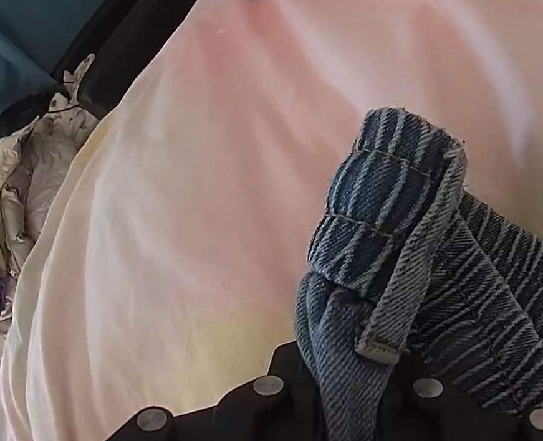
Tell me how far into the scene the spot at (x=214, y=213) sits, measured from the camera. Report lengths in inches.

It's 7.6 in away.

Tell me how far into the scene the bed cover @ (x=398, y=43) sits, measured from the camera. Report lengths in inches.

It's 6.3 in away.

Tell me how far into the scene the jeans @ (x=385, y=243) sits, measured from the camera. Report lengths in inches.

It's 3.4 in away.

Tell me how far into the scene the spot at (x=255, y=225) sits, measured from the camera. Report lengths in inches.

It's 7.0 in away.

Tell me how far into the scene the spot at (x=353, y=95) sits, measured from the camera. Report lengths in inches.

It's 6.6 in away.

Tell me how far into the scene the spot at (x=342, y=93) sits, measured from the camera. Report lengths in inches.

It's 6.9 in away.

